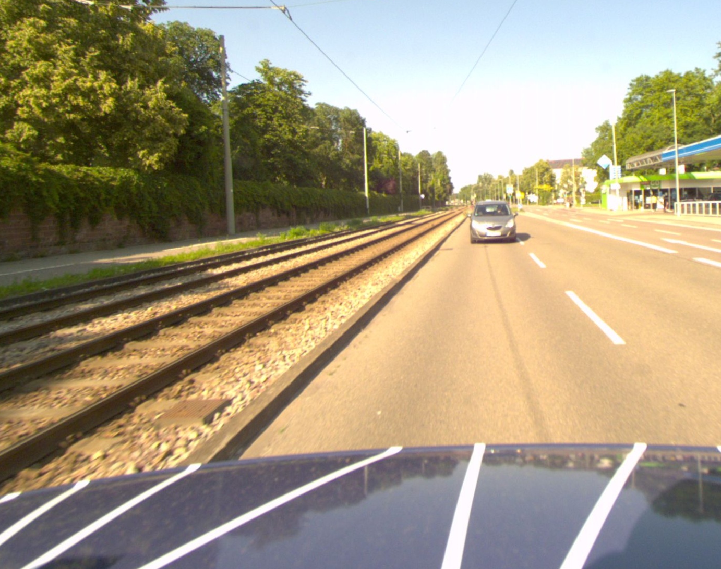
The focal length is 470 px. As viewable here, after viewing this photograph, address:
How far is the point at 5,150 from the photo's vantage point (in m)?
16.8

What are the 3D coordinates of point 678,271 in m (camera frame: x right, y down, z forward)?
(6.83, -0.17, 9.04)

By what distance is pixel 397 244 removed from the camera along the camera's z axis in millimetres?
20656

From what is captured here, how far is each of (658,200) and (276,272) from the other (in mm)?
45999

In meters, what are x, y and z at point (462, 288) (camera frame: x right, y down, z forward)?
(2.06, 0.09, 9.29)

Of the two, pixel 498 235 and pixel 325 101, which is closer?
pixel 498 235

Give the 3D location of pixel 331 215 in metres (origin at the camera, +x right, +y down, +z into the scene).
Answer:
(-2.21, -6.41, 45.34)

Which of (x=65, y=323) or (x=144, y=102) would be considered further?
(x=144, y=102)

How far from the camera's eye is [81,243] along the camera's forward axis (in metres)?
19.3

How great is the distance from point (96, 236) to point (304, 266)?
927 cm

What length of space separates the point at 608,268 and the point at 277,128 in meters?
37.1

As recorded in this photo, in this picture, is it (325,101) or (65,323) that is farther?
(325,101)

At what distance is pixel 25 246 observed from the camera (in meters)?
17.4

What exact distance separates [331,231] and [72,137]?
11848 millimetres

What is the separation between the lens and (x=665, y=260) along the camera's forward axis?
10.6 metres

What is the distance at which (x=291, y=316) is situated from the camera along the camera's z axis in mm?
8099

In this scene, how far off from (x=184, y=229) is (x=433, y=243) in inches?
486

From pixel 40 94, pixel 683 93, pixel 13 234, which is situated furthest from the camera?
pixel 683 93

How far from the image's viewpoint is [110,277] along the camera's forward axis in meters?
13.0

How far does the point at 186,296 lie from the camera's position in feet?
35.8

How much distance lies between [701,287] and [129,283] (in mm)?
12519

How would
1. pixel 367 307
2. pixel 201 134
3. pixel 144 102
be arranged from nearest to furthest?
1. pixel 367 307
2. pixel 144 102
3. pixel 201 134

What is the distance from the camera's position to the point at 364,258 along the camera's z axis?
635 inches
